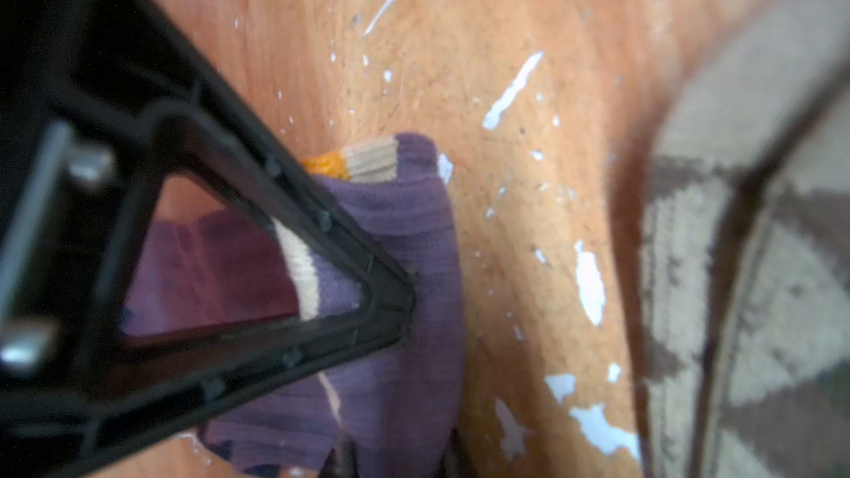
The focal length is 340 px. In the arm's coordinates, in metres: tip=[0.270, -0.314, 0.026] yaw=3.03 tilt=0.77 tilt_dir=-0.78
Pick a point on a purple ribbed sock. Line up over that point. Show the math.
Purple ribbed sock: pixel (405, 253)
Spot straight below the gripper: (415, 427)
Error right in the picture ≈ 0.006 m (measured parallel to the ground, though from here the point appears left of the landing spot)
Error up in the picture ≈ 0.050 m
Picture right, in the arm's axes = (cos(yaw), sin(yaw)) = (cos(3.03), sin(3.03)) = (-0.994, 0.111)
Picture up, in the arm's axes = (-sin(yaw), cos(yaw)) = (-0.111, -0.994)
Move = error right × picture right + error up × picture up = 0.006 × (-0.994, 0.111) + 0.050 × (-0.111, -0.994) = (-0.012, -0.049) m
New position = tip + move = (0.270, -0.314) + (-0.012, -0.049) = (0.258, -0.363) m
Distance to move = √((-0.012)² + (-0.049)²) = 0.050 m
Lined up already (within 0.02 m)? 0.050 ≥ 0.02, so no
